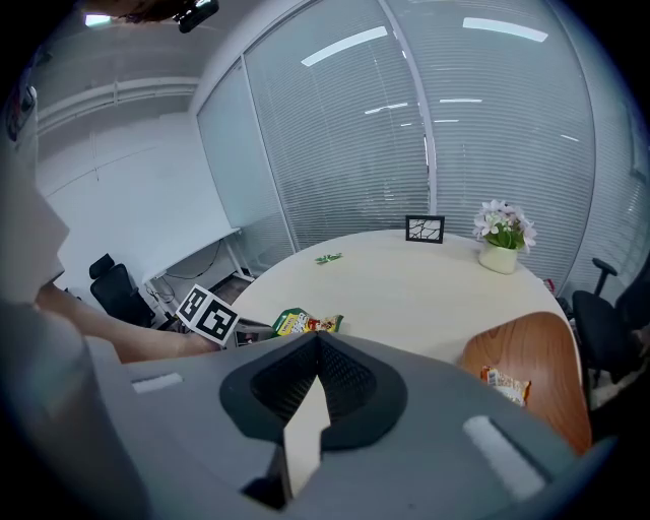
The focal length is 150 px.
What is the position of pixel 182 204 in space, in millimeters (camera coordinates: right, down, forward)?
(-1669, -628, 1402)

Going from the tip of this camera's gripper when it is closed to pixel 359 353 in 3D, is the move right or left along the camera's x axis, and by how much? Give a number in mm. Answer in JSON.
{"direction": "right", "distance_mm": 27}

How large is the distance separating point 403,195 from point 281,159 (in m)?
0.891

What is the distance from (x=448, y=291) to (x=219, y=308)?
1.626ft

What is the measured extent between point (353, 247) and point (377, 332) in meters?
0.431

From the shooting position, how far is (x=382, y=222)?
891 mm

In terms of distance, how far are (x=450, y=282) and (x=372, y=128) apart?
0.817 m

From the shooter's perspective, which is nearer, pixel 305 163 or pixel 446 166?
pixel 446 166

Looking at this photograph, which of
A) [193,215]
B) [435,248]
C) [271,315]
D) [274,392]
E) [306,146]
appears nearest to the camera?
[274,392]

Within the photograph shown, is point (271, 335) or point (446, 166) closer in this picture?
point (271, 335)

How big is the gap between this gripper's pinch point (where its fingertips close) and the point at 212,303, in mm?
191

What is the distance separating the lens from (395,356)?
0.070 metres

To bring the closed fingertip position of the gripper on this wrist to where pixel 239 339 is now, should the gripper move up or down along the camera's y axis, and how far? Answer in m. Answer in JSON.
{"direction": "down", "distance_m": 0.104}

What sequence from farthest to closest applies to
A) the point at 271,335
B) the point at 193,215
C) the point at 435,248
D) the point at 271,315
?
the point at 193,215 → the point at 435,248 → the point at 271,315 → the point at 271,335

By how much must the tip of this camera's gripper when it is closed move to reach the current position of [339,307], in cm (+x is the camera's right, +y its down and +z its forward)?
(5.2, 7.5, 27.1)

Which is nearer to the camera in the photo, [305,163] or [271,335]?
[271,335]

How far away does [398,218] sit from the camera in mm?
828

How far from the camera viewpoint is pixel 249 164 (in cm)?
119.6

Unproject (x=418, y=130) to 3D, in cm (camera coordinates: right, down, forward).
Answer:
(47.1, -61.6, 54.5)

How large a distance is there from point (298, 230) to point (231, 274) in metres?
1.460

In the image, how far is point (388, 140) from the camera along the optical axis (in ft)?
2.121

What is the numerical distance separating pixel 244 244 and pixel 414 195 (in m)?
1.935

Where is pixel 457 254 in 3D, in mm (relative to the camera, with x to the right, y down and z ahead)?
(479, -10, 439)

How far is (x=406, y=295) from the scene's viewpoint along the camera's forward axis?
14.06 inches

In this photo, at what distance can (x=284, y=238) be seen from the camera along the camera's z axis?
143.5 centimetres

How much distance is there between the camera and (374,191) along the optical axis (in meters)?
0.826

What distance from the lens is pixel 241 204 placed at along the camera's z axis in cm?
153.5
